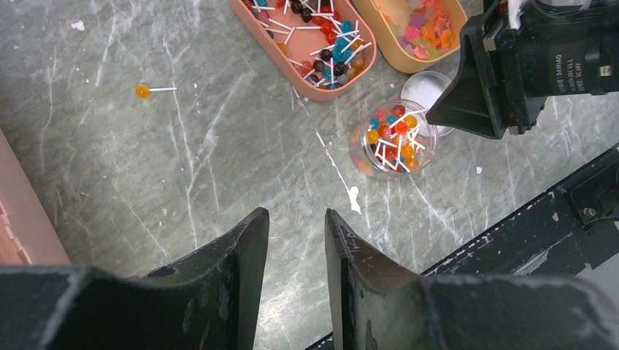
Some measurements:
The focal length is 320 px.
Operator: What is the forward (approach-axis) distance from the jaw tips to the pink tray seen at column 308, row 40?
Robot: 284 millimeters
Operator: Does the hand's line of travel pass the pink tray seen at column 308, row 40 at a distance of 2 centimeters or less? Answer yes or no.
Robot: no
